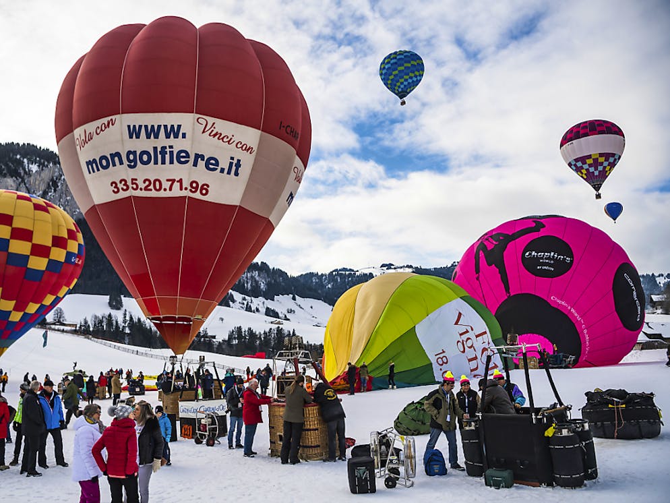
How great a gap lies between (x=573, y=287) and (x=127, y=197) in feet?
39.0

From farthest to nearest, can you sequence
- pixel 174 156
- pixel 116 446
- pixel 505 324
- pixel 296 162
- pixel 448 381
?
pixel 505 324
pixel 296 162
pixel 174 156
pixel 448 381
pixel 116 446

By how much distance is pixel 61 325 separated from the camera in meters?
75.2

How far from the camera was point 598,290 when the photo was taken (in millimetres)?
15586

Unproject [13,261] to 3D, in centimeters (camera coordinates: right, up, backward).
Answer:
(-998, -32, -1719)

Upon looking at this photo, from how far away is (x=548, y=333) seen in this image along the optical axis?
51.0 ft

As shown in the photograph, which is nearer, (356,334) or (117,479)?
(117,479)

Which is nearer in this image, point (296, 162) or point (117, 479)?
point (117, 479)

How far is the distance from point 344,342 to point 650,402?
8.16 metres

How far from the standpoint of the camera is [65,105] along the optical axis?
12445 millimetres

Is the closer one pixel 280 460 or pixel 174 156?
pixel 280 460

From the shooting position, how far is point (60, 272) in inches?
755

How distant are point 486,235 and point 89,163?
11.6 m

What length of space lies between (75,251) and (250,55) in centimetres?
1158

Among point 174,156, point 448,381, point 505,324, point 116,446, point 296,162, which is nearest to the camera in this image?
point 116,446

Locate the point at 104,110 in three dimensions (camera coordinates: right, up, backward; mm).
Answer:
(-4758, 2905, -11438)

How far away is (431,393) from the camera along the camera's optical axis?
6.90 metres

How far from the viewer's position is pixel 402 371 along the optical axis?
1389cm

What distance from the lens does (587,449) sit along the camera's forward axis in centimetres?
567

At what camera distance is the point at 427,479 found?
245 inches

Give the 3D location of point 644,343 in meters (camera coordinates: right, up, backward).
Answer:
(19.27, -5.74, -34.50)

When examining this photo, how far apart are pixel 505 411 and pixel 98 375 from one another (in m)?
33.0

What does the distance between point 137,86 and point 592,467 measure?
34.1ft
